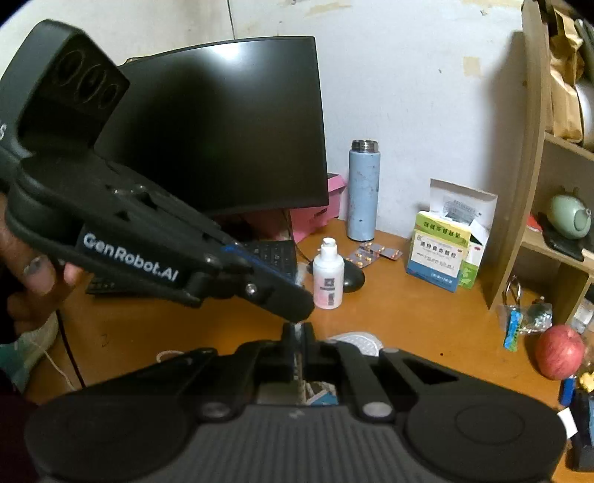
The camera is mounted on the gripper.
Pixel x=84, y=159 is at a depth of 10 cm.
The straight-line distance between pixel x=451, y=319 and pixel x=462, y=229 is 14 cm.
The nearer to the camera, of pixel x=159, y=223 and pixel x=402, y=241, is pixel x=159, y=223.
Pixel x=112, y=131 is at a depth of 38 cm.
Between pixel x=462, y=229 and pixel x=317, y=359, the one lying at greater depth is pixel x=462, y=229.
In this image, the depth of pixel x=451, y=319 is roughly 38 cm.
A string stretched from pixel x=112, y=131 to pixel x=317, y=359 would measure 53 cm.
